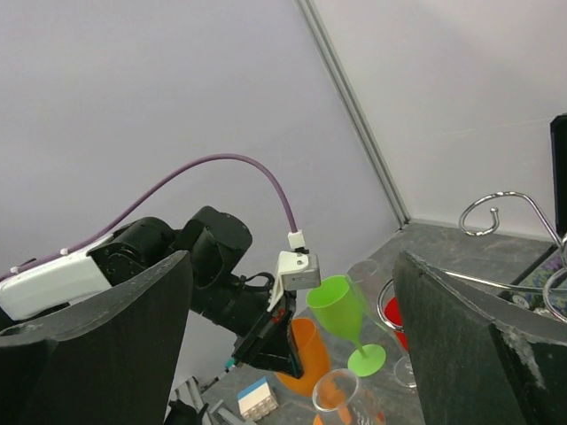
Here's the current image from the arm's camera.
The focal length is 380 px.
Which is closer to the camera if you compare pixel (504, 152) and pixel (547, 83)?
(A) pixel (547, 83)
(B) pixel (504, 152)
A
Find the distance between pixel (97, 93) and the camera.
(A) 16.6 cm
(B) 7.6 cm
(C) 79.4 cm
(D) 36.4 cm
C
Of the two, pixel (560, 135) and pixel (369, 209), which is closest to the camera?
(A) pixel (560, 135)
(B) pixel (369, 209)
A
Of the two, pixel (297, 220) and pixel (34, 61), which is closest to the camera?
(A) pixel (297, 220)
(B) pixel (34, 61)
B
I want to know how far pixel (369, 209) is from pixel (547, 83).
(A) 99.3 cm
(B) 56.2 cm
B
